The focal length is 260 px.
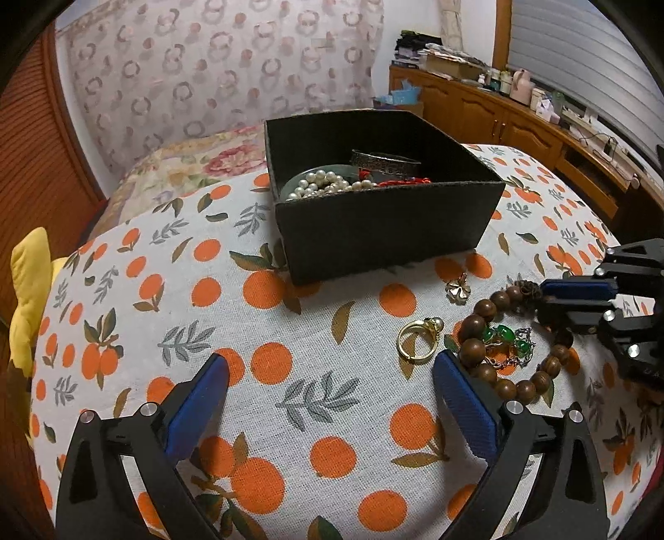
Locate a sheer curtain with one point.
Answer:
(216, 62)

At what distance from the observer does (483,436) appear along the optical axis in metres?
0.060

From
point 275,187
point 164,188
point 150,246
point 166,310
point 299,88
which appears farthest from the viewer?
point 299,88

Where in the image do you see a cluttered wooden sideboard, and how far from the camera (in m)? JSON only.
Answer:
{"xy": [498, 116], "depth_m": 0.961}

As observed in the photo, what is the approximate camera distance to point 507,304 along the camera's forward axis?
124mm

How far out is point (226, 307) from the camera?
13.5cm

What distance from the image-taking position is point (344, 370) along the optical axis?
115mm

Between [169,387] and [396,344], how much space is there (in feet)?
0.396

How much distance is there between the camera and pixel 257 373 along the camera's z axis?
113 millimetres

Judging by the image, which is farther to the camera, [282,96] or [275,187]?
[282,96]

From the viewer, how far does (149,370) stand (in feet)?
0.363

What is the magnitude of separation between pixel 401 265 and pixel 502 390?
0.093m

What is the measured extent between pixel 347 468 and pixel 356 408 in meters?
0.028

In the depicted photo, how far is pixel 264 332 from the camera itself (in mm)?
127

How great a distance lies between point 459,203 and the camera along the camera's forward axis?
0.118m

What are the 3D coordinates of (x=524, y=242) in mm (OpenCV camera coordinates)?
(159, -33, 166)

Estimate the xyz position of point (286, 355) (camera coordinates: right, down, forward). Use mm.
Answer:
(-22, 35, 119)

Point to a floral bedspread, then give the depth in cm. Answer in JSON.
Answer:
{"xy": [186, 162], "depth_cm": 86.7}

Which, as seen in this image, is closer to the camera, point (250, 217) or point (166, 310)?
point (166, 310)

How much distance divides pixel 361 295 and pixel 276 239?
0.227 ft
